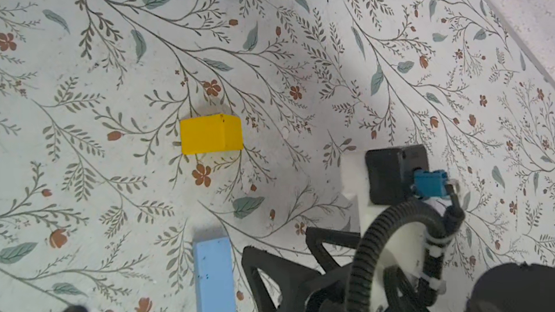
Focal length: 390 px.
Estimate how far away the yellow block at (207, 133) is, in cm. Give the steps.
Physical size: about 5.3 cm
Opposite edges: (180, 137), (241, 130)
Size in pixels = sqrt((241 - 180)^2 + (137 - 130)^2) = 61 px
Distance = focal length * physical size / size in pixels = 390 * 5.3 / 61 = 33.9 cm
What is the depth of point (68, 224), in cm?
29.5
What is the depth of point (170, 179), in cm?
33.5
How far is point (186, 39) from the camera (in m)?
0.367
